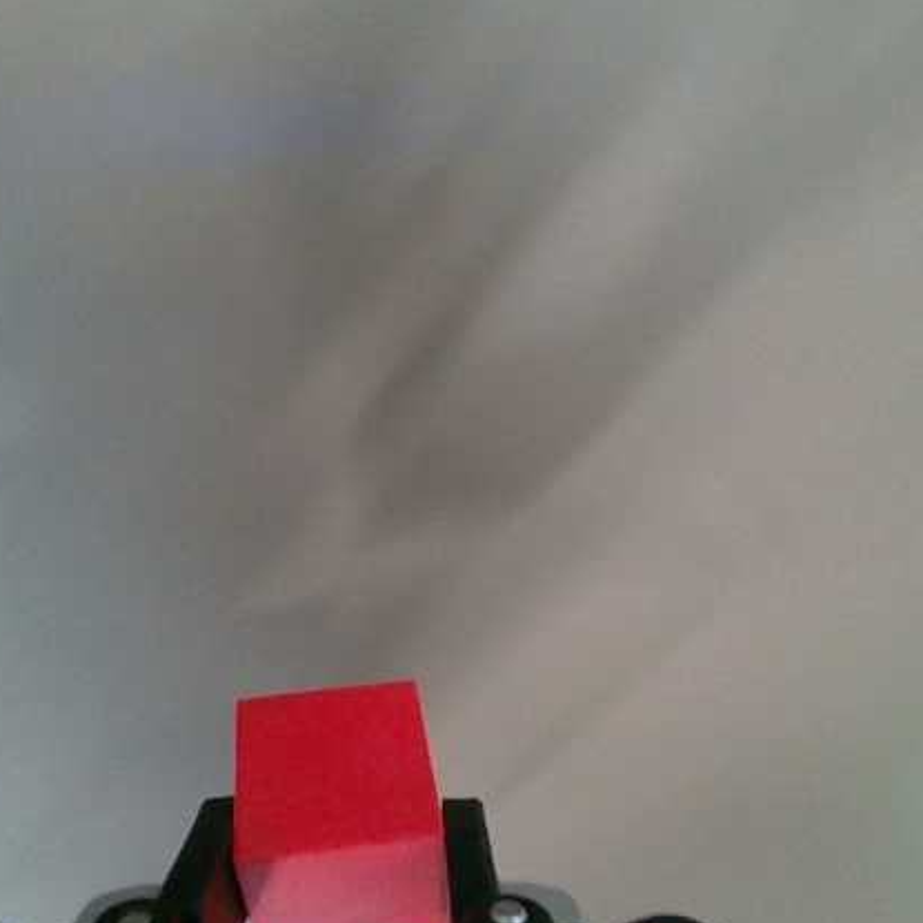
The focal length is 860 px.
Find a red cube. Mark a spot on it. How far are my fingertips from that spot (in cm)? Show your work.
Where the fingertips would meet: pixel (342, 841), depth ≈ 16.4 cm
Red cube: pixel (332, 810), depth ≈ 14.7 cm
Ahead = object depth - fingertip depth = 14.7 - 16.4 = -1.7 cm
Right of the fingertips ≈ -0.1 cm
Down from the fingertips ≈ -1.1 cm
Distance = √(ahead² + right² + down²) = √((-1.7)² + (-0.1)² + (-1.1)²) = 2.0 cm
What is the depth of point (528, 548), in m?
0.235
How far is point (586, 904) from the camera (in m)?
0.362
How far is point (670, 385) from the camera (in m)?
0.210
